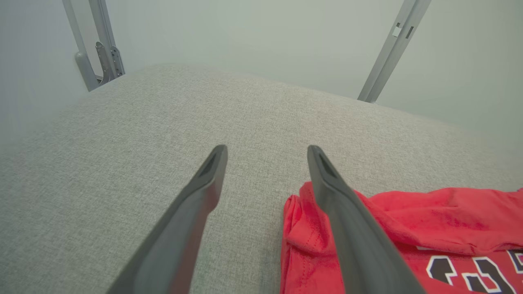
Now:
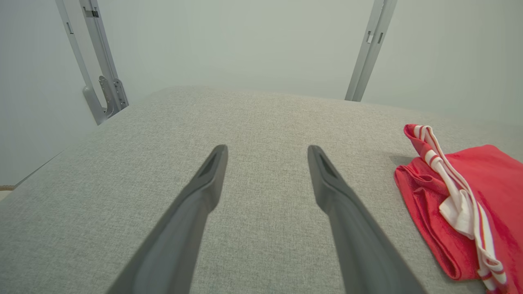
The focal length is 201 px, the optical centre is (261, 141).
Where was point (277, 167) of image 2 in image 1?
[267, 185]
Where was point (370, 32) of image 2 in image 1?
[399, 25]
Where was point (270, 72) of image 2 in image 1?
[281, 57]
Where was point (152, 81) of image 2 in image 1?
[151, 53]
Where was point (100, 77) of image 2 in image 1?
[97, 43]
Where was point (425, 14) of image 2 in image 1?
[466, 10]
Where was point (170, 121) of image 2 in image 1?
[149, 107]
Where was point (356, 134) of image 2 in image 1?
[370, 149]
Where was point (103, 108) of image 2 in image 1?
[98, 76]
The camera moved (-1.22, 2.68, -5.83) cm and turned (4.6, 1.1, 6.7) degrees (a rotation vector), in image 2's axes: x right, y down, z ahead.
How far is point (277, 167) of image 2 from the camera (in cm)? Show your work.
Same point in image 1: (267, 185)
Lens distortion: small
Without the rotation = (267, 185) rotated by (-4.6, -1.1, -6.7) degrees = (269, 201)
Disparity in y = 201 − 167 = 34 px
Pixels from centre = 201 − 141 = 60 px
Depth = (focal length × move down − pixels from centre × move ahead) ÷ disparity = (201 × 2.68 − 60 × (-5.83)) ÷ 34 = (538.68 − (-349.8)) ÷ 34 = 888.48 ÷ 34 = 26.1 cm
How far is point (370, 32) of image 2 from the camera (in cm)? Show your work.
Same point in image 1: (399, 25)
Lens distortion: small
Without the rotation = (399, 25) rotated by (-4.6, -1.1, -6.7) degrees = (375, 33)
Disparity in x = 375 − 370 = 5 px, too small to triangulate
Estimated depth ≈ 64.3 cm
